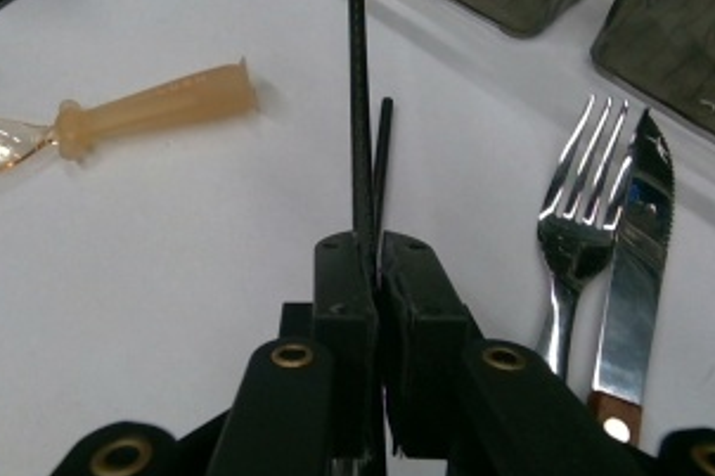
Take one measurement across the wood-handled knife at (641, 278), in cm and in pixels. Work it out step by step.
Physical size ~ 1.4 cm
Opposite edges: (611, 274), (658, 281)
Size in the image = sqrt((658 - 611)**2 + (281 - 274)**2) = 48 px
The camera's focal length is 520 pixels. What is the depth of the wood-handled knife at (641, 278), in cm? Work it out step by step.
Depth = focal length * physical size / size in the image = 520 * 1.4 / 48 = 15.2 cm
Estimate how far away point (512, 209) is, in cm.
17.5
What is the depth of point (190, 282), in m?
0.173
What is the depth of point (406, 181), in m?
0.185
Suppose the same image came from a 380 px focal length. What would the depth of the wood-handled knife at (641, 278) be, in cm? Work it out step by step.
Depth = focal length * physical size / size in the image = 380 * 1.4 / 48 = 11.1 cm
